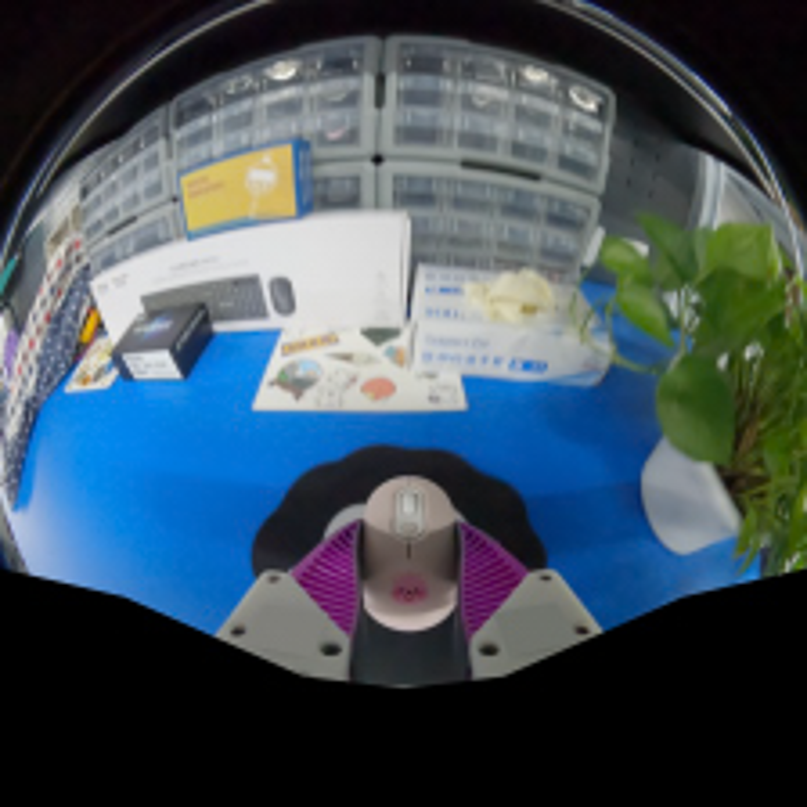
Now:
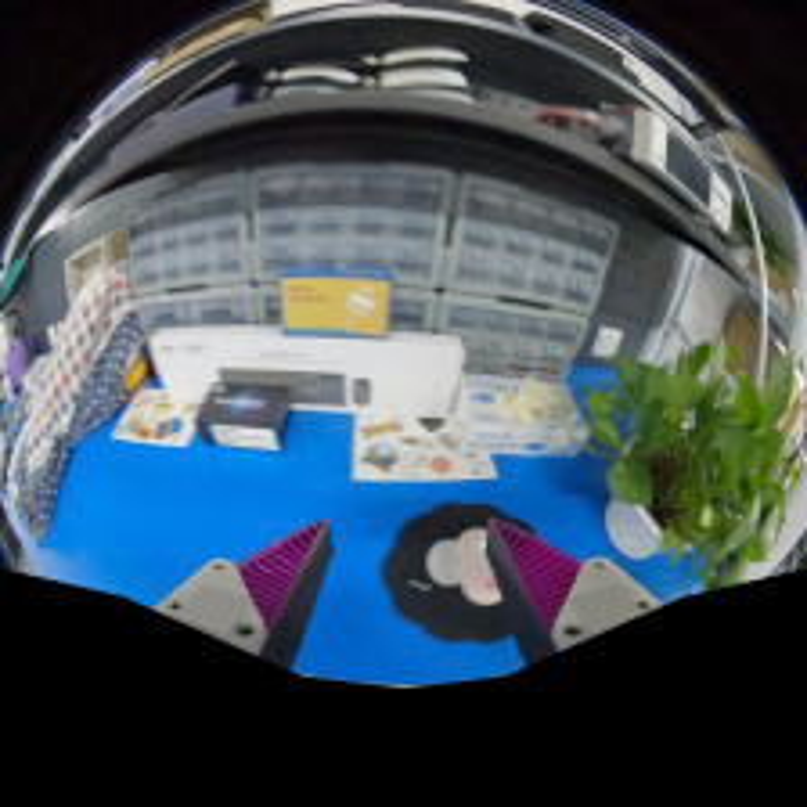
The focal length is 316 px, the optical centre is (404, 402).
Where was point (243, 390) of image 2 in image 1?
[159, 315]
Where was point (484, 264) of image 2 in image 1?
[434, 122]
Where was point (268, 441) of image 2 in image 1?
[170, 367]
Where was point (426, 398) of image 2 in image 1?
[369, 298]
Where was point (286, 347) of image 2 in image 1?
[193, 254]
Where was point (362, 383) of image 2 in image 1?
[281, 285]
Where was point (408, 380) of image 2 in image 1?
[339, 273]
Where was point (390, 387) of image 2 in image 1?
[315, 283]
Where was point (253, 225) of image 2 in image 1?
[171, 143]
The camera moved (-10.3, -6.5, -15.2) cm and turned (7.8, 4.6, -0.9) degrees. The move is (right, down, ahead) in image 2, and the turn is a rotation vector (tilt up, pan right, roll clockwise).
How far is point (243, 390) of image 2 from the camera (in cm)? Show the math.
In image 1: (159, 315)
Lens distortion: too large to triangulate
Depth ≈ 46.1 cm
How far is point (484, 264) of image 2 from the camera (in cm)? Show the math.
In image 1: (434, 122)
Lens distortion: too large to triangulate
Depth ≈ 43.0 cm
